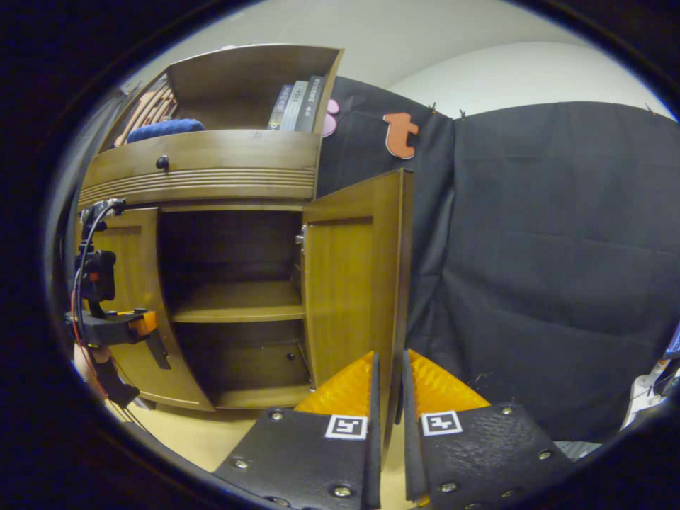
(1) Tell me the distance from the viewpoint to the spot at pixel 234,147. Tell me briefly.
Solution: About 29.9 cm.
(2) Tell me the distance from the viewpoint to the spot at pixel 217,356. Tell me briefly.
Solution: About 55.3 cm.
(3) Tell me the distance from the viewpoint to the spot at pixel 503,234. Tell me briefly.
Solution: About 74.0 cm.
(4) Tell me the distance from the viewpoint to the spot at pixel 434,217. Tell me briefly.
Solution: About 92.8 cm.
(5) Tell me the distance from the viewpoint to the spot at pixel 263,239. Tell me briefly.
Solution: About 60.8 cm.
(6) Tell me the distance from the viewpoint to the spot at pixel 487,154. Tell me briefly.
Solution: About 78.4 cm.
